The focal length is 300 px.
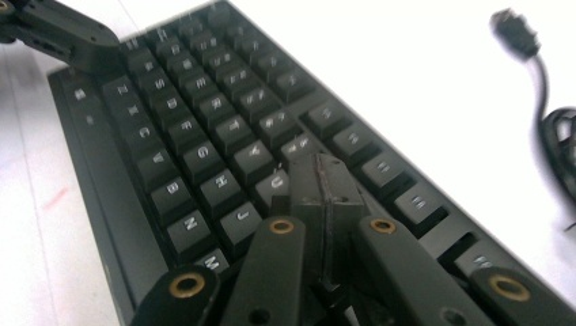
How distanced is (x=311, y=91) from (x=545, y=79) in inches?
5.52

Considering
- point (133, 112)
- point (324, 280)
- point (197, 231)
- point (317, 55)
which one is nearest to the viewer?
point (324, 280)

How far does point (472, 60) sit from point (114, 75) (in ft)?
0.725

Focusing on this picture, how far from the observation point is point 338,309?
0.272 feet

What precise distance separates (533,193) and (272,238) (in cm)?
13.9

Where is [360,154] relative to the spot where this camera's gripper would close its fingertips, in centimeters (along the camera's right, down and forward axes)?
(2.3, -1.0, 1.6)

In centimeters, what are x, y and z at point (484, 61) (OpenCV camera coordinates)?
(12.7, -6.5, 18.8)

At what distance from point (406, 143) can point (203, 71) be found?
0.119 m

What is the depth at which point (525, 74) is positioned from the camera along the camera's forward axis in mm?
181

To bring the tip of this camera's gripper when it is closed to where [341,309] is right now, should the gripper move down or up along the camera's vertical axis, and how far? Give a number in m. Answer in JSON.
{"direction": "down", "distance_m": 0.035}

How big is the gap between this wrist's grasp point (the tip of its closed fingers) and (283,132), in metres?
0.033

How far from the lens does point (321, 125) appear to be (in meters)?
0.137

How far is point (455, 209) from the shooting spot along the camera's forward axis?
0.373 ft

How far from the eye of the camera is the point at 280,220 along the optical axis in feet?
0.241

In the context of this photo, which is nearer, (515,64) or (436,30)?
(515,64)

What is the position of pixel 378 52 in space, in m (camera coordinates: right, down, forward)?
(0.061, -0.074, 0.197)

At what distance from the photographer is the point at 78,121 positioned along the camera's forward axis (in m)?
0.153

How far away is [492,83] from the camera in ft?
0.584

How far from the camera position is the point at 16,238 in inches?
5.43

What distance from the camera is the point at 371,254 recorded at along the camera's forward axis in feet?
0.208

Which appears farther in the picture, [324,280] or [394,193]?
[394,193]

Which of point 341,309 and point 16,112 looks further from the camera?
point 16,112

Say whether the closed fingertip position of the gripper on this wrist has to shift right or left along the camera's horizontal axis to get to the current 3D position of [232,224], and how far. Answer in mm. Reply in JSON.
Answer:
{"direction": "left", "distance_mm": 30}

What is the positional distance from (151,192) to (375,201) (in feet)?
0.309

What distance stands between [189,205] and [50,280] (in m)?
0.070

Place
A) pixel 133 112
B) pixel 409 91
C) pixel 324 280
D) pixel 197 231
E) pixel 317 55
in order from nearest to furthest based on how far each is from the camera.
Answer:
pixel 324 280, pixel 197 231, pixel 133 112, pixel 409 91, pixel 317 55

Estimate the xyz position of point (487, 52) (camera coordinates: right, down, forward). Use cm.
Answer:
(13.2, -7.3, 19.3)
